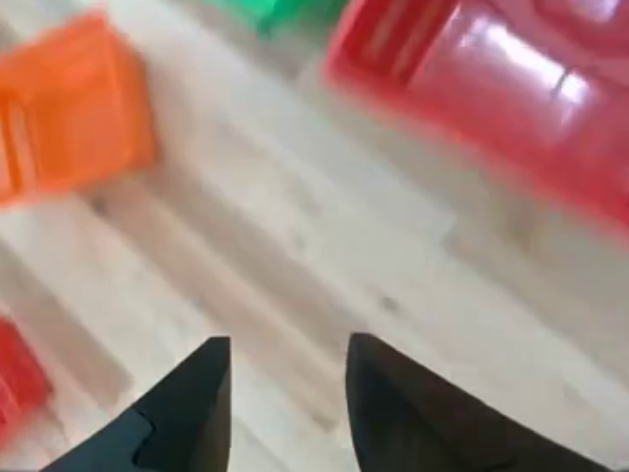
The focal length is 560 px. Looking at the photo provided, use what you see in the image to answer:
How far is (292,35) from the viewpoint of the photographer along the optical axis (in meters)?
0.418

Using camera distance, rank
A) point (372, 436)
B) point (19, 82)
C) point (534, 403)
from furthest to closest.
point (19, 82), point (534, 403), point (372, 436)

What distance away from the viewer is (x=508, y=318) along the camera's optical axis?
0.378 metres

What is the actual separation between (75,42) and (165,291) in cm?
21.0

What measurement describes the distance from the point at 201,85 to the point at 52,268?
21.8 cm

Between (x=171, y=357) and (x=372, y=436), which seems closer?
(x=372, y=436)

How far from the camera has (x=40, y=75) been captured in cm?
45.5

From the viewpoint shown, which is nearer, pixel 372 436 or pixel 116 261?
pixel 372 436

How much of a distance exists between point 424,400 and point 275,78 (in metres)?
0.374

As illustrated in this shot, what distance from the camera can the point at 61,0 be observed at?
484mm

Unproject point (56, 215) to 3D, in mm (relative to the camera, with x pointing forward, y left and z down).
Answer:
(485, 238, -19)

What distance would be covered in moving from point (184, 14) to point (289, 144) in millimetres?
142

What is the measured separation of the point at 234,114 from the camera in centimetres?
43.3

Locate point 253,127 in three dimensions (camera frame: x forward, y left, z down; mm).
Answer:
(428, 48, -83)

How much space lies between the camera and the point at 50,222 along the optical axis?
0.487 m

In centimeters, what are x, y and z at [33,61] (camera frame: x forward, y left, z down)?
(43.5, 23.1, -14.4)

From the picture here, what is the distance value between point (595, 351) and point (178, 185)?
0.313 meters

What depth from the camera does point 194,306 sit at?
0.444 meters

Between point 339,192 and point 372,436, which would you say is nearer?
point 372,436

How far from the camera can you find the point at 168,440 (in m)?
0.063

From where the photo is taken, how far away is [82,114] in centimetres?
47.3

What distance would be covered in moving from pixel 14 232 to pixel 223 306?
23.2 cm

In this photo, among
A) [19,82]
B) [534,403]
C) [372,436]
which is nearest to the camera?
[372,436]
